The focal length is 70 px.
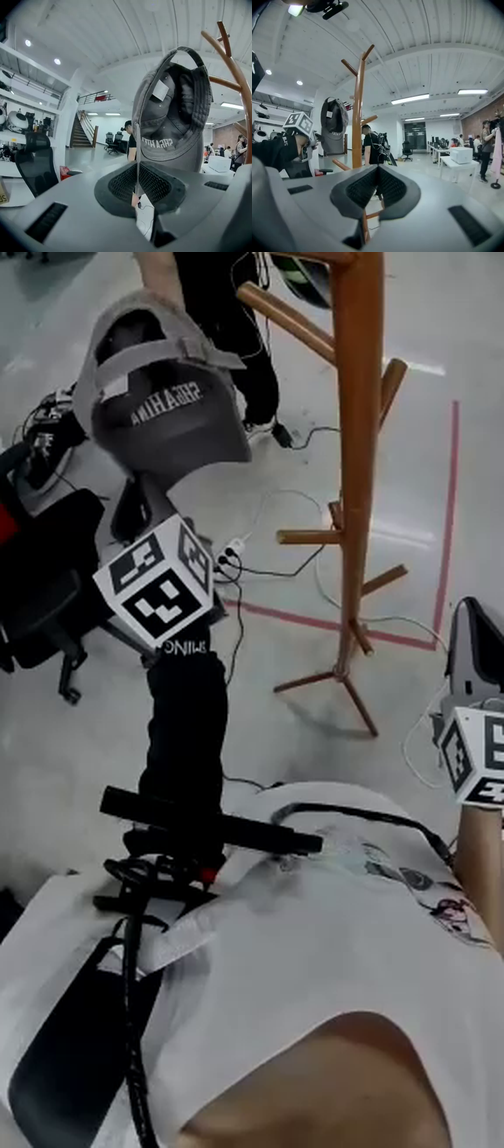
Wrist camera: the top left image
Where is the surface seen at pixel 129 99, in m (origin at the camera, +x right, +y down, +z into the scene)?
(0.127, -1.188, 3.243)

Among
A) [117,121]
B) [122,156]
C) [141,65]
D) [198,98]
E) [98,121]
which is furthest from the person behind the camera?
[98,121]

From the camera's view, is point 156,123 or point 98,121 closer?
point 156,123

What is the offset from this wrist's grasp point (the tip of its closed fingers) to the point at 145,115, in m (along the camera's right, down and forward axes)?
(0.012, -0.072, 0.023)

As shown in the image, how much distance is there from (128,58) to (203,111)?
1781mm

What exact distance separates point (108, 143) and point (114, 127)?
1105 millimetres

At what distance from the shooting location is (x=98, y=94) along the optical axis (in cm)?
491.0

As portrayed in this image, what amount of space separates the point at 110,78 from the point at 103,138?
13.144ft

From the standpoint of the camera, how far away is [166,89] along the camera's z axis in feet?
0.408

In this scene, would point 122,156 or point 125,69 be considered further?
point 122,156

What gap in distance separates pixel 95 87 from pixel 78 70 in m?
3.092

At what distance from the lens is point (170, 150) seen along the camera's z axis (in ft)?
0.419

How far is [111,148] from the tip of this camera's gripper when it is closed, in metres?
4.242

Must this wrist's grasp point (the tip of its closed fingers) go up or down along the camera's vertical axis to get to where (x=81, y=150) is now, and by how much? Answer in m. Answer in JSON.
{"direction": "down", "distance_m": 1.108}

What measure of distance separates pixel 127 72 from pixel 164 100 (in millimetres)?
2039

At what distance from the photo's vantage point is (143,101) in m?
0.107

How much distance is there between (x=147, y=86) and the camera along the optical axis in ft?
0.339

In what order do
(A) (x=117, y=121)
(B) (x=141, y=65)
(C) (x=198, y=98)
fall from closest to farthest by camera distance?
(C) (x=198, y=98) < (B) (x=141, y=65) < (A) (x=117, y=121)

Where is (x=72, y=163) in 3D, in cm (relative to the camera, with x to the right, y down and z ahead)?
(-173.0, 116.5, 202.3)

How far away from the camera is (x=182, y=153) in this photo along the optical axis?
0.392 feet

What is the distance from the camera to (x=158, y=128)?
0.137 meters

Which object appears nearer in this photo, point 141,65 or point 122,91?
point 141,65

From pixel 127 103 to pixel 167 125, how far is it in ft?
11.220

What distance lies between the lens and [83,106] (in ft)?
17.458

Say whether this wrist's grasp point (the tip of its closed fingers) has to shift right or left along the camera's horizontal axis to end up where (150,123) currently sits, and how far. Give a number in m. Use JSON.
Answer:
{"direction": "right", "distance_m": 0.021}

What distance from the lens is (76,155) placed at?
263.1 centimetres

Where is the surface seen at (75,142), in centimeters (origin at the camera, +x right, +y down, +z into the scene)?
(-261.0, 82.8, 346.2)
